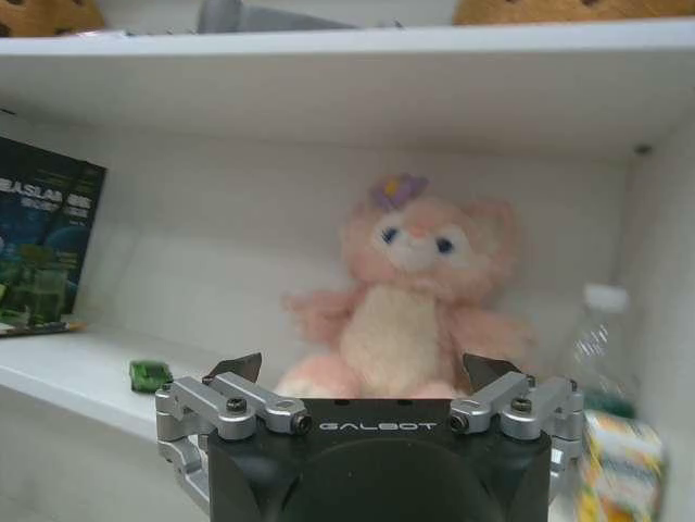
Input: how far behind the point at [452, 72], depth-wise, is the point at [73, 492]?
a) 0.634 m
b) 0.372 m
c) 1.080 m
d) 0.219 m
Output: b
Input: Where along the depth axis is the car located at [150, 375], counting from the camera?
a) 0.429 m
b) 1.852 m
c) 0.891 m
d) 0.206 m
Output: a
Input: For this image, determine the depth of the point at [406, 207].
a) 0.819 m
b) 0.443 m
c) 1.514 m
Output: b
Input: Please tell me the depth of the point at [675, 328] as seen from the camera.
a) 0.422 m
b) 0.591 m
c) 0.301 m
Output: c
